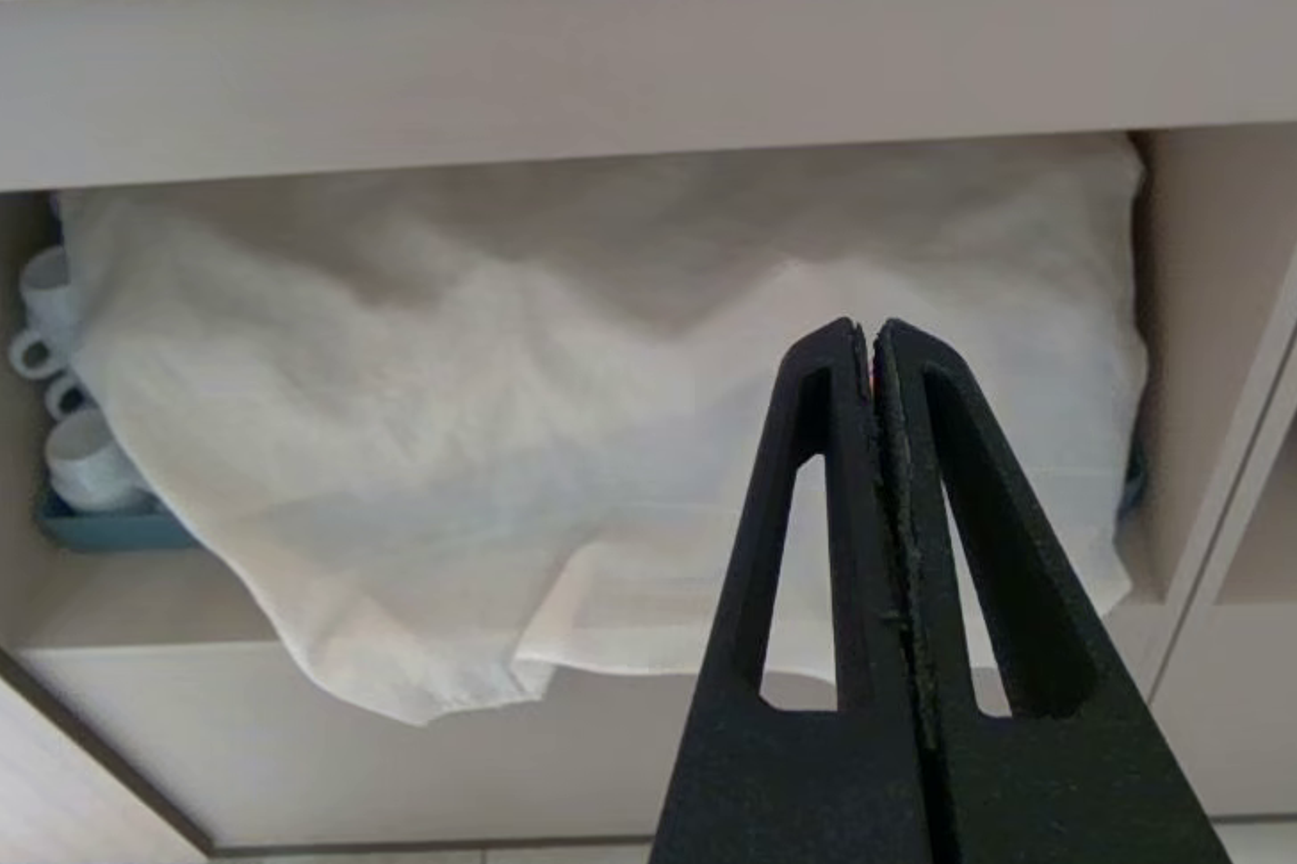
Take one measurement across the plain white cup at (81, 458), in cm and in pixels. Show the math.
Actual size ≈ 7.3 cm
Edge pixels: (59, 422), (115, 511)
Apparent size = sqrt((115 - 59)^2 + (511 - 422)^2) = 105 px
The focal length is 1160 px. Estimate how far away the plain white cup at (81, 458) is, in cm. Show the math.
Depth = focal length * actual size / apparent size = 1160 * 7.3 / 105 = 80.6 cm
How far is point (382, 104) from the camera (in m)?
0.466
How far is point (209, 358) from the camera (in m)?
0.752
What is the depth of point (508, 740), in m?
0.912
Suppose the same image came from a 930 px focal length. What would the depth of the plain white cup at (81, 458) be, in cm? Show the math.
Depth = focal length * actual size / apparent size = 930 * 7.3 / 105 = 64.7 cm
